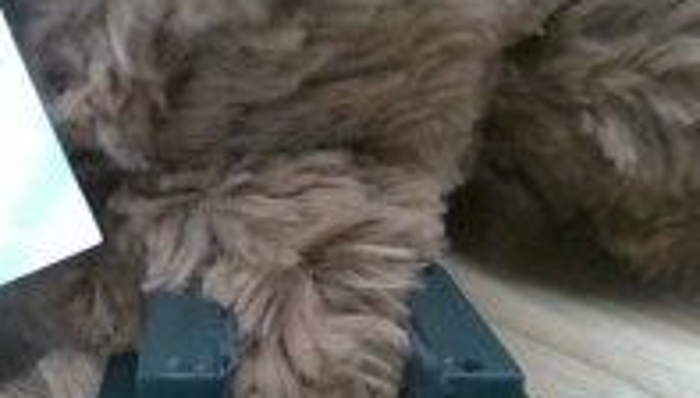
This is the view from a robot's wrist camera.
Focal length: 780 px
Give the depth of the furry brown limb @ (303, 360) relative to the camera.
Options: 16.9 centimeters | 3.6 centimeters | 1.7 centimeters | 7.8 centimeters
7.8 centimeters
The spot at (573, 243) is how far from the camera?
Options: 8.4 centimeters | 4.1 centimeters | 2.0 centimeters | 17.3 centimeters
17.3 centimeters
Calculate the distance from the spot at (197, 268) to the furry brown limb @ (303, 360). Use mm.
17 millimeters
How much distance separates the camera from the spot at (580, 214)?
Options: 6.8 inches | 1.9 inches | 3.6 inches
6.8 inches
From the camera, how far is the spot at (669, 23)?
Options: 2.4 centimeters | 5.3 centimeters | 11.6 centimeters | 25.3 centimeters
11.6 centimeters
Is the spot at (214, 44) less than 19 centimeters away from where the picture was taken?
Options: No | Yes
Yes
